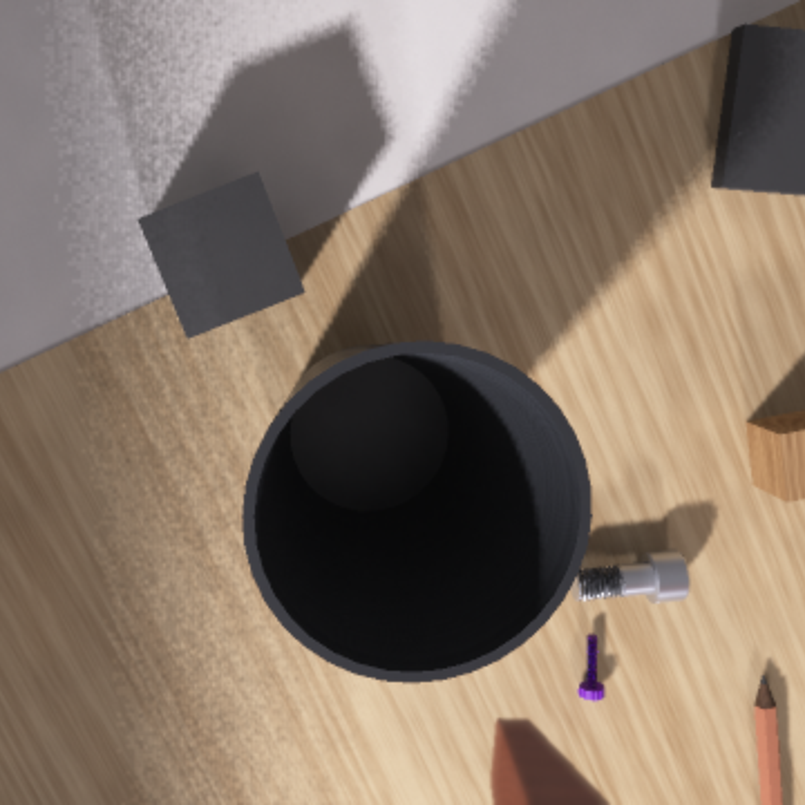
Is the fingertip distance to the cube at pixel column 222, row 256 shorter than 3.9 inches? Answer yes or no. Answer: No.
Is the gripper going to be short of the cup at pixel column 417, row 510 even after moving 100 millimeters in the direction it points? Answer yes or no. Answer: Yes.
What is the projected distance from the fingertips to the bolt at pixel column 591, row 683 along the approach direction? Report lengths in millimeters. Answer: 229 millimeters.
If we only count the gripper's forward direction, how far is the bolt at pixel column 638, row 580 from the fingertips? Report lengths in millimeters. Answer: 232 millimeters.
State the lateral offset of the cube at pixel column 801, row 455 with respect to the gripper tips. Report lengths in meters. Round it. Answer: Right by 0.18 meters.
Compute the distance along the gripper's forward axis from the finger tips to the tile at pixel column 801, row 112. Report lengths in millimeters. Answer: 278 millimeters.
